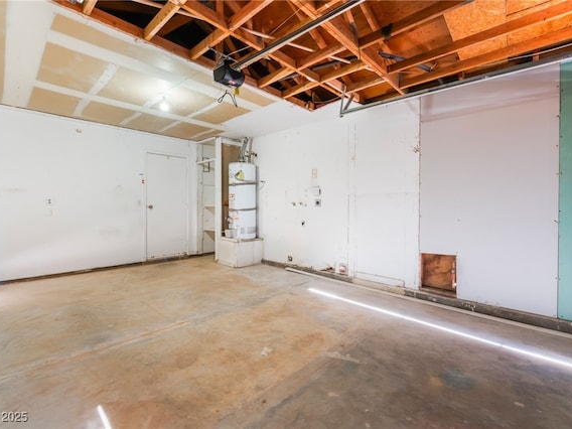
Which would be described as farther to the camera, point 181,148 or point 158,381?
point 181,148

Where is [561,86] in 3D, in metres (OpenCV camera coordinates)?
(2.65, -1.23, 2.46)

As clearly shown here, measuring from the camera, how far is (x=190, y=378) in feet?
6.06

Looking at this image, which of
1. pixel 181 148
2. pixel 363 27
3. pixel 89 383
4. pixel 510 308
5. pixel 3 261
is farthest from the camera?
pixel 181 148

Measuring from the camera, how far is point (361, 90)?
3451 millimetres

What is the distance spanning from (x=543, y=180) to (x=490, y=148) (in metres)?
0.57

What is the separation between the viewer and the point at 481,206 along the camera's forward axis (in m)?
2.90

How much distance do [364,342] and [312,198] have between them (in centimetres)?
273

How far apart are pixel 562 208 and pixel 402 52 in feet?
7.21

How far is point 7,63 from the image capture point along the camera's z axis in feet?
9.10

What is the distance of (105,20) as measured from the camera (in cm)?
210

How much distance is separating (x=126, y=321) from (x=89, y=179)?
324cm

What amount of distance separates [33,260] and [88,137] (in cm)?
219

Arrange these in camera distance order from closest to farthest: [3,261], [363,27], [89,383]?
[89,383]
[363,27]
[3,261]

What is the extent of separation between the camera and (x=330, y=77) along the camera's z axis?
2867mm

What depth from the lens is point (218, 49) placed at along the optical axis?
2.49 meters

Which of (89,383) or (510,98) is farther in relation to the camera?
(510,98)

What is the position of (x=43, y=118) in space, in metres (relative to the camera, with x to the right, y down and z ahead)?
(-3.86, -1.53, 4.32)

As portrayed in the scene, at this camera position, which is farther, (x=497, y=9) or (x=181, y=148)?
(x=181, y=148)

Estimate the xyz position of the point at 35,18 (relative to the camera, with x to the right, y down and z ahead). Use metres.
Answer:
(-1.94, -1.52, 2.10)

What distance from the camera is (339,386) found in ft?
5.72

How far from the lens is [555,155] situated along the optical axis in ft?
8.23

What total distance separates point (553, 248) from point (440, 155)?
1.44m
